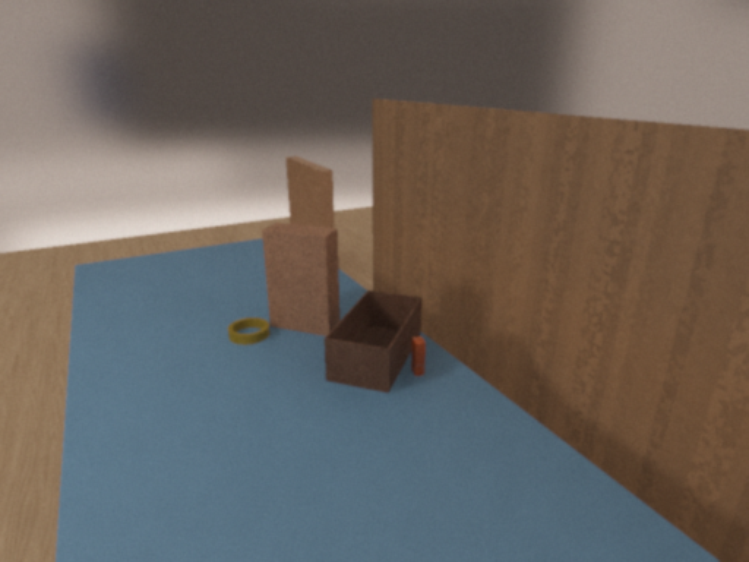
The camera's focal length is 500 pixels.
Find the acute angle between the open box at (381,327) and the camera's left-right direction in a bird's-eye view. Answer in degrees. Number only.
71
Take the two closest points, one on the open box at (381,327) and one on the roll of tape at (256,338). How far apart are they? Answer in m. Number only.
0.21
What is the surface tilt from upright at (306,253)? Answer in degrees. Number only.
0
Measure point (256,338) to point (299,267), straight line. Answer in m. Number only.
0.20
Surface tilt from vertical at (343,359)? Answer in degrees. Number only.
0
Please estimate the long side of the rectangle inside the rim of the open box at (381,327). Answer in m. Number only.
0.25
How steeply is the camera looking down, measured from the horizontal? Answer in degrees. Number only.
22
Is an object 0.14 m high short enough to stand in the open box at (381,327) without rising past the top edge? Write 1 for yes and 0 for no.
0
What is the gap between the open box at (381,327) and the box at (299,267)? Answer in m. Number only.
0.07
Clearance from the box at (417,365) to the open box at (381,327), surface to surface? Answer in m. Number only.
0.02
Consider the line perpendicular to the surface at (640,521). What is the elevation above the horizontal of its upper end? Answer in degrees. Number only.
90
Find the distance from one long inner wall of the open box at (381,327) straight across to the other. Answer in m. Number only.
0.13
